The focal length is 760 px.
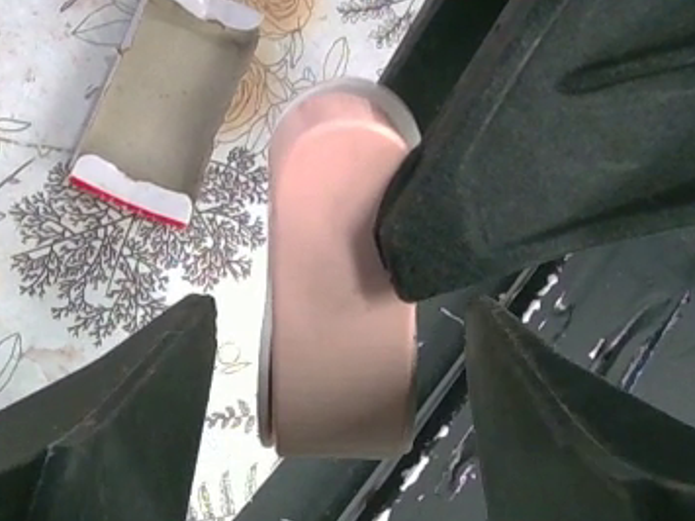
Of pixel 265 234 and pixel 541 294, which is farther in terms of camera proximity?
pixel 541 294

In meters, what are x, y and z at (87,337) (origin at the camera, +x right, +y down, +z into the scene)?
(-0.077, 0.023, 0.227)

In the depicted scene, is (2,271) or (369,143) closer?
(369,143)

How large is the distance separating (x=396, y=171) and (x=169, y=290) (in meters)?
0.148

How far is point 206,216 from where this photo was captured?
0.809 ft

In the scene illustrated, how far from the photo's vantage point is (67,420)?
0.287ft

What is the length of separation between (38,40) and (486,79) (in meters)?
0.173

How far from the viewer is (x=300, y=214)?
0.359 feet

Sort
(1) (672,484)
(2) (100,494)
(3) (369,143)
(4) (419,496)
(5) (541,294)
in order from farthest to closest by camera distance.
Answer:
(5) (541,294) → (4) (419,496) → (3) (369,143) → (2) (100,494) → (1) (672,484)

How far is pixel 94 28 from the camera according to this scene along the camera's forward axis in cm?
23.3

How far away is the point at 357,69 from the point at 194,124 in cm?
6.8

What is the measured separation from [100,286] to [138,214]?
0.98 inches

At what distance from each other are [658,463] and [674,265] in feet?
0.981

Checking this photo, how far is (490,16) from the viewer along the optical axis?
13.7cm

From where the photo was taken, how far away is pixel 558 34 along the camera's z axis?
0.324ft

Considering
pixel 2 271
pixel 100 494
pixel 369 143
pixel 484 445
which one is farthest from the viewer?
pixel 2 271

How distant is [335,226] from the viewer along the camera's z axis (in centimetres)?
11.0

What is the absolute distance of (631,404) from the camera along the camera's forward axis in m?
0.093

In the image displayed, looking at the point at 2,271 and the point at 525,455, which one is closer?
the point at 525,455

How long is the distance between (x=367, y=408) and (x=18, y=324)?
0.446ft

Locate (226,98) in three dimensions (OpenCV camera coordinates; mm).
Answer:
(-40, -53, 248)

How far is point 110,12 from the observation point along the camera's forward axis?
0.774 ft

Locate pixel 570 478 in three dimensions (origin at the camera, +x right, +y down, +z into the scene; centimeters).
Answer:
(2.3, 2.3, 8.1)
